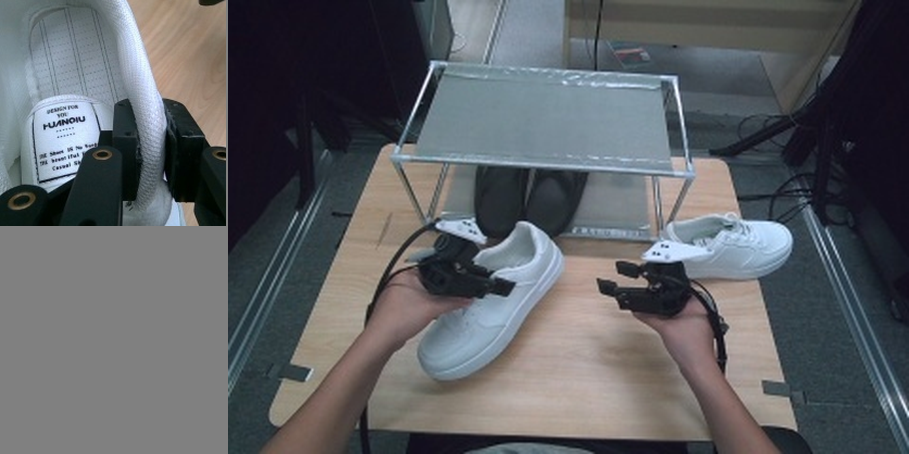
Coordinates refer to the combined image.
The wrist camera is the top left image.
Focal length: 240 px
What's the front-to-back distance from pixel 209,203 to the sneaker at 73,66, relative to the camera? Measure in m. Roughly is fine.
About 0.08 m further away.

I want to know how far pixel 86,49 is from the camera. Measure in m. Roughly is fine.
Its depth is about 0.16 m.

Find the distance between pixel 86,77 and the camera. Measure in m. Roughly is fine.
That's 0.15 m.

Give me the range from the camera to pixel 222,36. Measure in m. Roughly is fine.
About 0.32 m from the camera.

